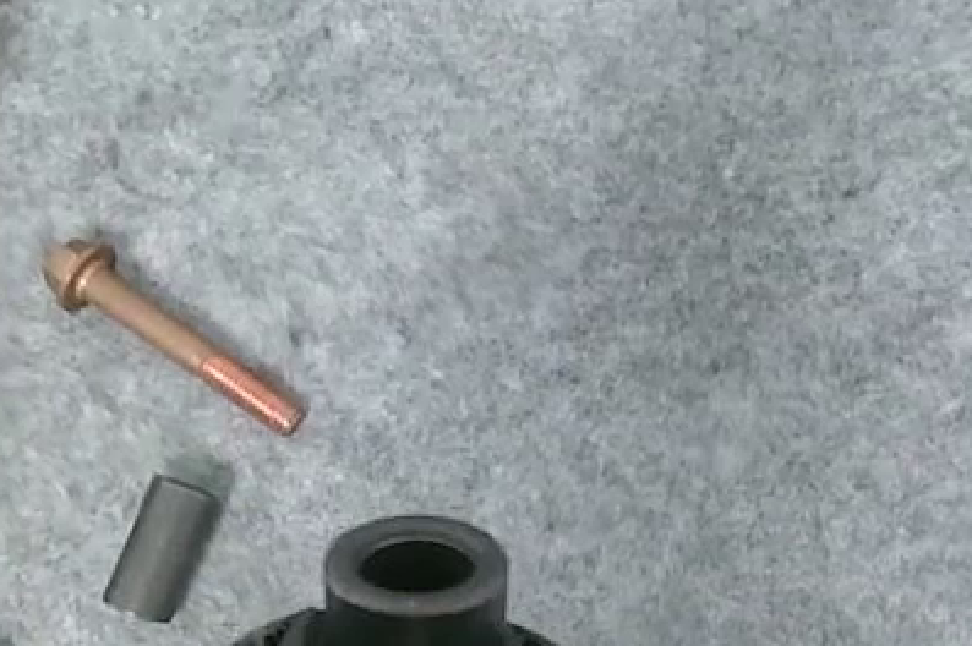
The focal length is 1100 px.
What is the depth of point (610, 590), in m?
0.276
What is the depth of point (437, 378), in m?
0.285
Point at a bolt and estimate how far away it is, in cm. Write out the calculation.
Location: (79, 267)
Opposite edges: (47, 254), (292, 396)
Span in the image = √((292 − 47)² + (396 − 254)²) = 283 px
Actual span ≈ 7.1 cm
Depth = focal length × actual span / span in the image = 1100 × 7.1 / 283 = 27.6 cm
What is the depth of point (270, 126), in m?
0.296
